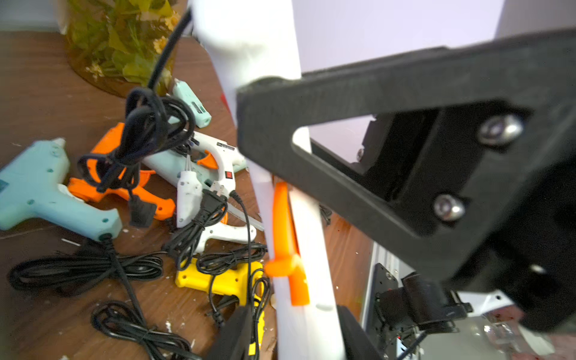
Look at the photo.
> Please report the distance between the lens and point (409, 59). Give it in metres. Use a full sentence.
The estimated depth of point (409, 59) from the camera is 0.054 m.
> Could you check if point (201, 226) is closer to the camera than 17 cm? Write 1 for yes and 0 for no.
0
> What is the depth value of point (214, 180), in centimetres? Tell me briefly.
Point (214, 180) is at a depth of 27.7 cm.
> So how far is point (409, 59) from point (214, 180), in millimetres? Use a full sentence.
The actual distance between point (409, 59) and point (214, 180) is close to 261 mm.
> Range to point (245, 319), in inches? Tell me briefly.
Point (245, 319) lies at roughly 3.2 in from the camera.
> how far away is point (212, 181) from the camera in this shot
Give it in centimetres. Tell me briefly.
The camera sees point (212, 181) at a depth of 29.9 cm.
